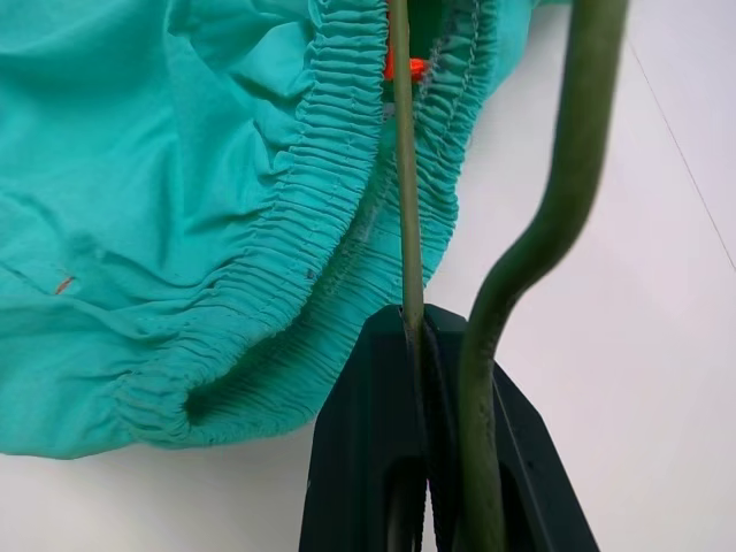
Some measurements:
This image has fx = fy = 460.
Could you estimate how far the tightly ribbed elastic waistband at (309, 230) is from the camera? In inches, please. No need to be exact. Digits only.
4

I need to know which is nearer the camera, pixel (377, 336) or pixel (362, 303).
pixel (377, 336)

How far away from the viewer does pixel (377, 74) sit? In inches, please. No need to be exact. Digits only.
4

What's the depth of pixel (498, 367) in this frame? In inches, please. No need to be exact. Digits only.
3

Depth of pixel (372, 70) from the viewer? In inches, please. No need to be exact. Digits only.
4

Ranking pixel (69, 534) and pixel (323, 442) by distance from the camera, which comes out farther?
pixel (69, 534)

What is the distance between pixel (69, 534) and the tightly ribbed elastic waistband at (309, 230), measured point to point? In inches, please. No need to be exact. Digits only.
5

